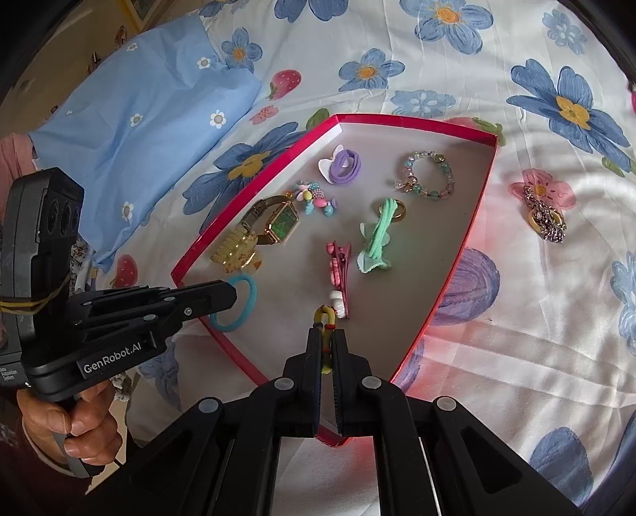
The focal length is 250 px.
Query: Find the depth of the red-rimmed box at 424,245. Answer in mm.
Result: The red-rimmed box at 424,245 appears at a camera distance of 164 millimeters.
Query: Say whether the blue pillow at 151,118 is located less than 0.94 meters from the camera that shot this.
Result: Yes.
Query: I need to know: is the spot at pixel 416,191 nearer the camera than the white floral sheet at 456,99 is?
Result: Yes.
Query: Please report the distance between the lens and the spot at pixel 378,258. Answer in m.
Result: The distance from the camera to the spot at pixel 378,258 is 0.157 meters.
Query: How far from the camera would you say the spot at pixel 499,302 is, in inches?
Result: The spot at pixel 499,302 has a depth from the camera of 4.9 inches.
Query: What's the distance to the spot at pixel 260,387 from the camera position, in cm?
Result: The spot at pixel 260,387 lies at roughly 7.6 centimeters from the camera.
